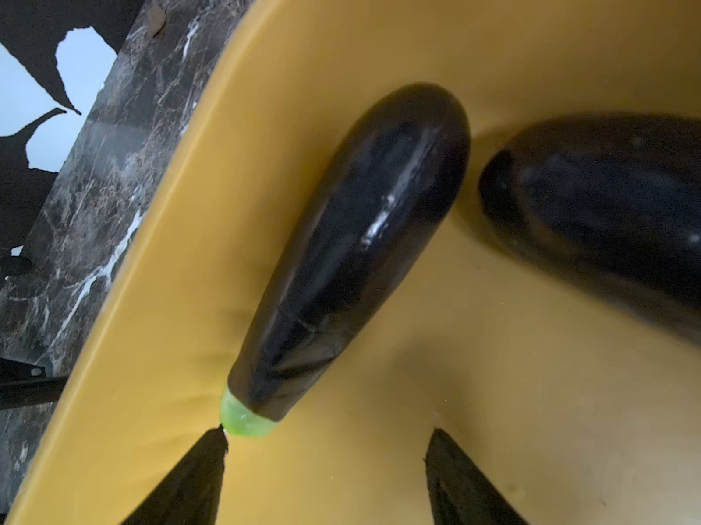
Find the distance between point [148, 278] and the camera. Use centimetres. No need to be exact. 9 cm
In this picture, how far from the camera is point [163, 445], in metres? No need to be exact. 0.12 m
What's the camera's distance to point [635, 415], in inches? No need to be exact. 4 in
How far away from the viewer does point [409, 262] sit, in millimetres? 102 mm
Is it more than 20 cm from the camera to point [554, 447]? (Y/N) N
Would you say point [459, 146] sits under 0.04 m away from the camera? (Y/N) N
